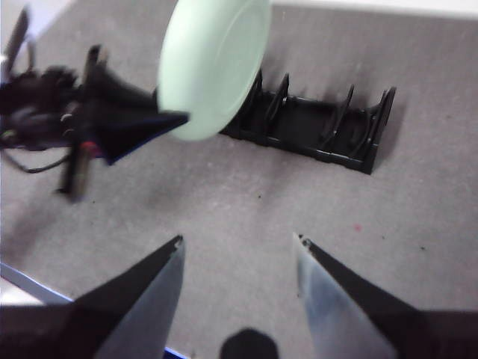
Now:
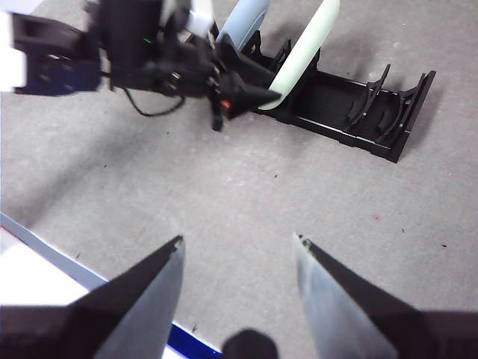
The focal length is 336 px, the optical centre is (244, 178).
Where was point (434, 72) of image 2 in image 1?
[394, 88]
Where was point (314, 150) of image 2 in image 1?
[294, 169]
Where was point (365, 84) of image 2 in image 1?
[334, 104]
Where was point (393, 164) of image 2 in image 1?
[368, 176]
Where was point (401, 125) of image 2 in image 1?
[369, 139]
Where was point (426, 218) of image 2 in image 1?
[403, 224]
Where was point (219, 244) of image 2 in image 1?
[211, 268]
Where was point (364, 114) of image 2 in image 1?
[335, 131]
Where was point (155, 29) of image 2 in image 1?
moved
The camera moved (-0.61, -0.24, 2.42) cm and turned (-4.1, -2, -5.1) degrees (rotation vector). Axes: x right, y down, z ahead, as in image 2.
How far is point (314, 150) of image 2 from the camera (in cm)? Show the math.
In image 1: (294, 169)
Lens distortion: small
Corrected for the turn = (294, 169) rotated by (4.1, 2, 5.1) degrees = (308, 150)
Parallax in x = 308 - 314 = -6 px, too small to triangulate
Estimated depth: about 54.1 cm
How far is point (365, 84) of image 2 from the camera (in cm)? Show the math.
In image 1: (334, 104)
Lens distortion: small
Corrected for the turn = (334, 104) rotated by (4.1, 2, 5.1) degrees = (356, 87)
Parallax in x = 356 - 365 = -9 px, too small to triangulate
Estimated depth: about 55.9 cm
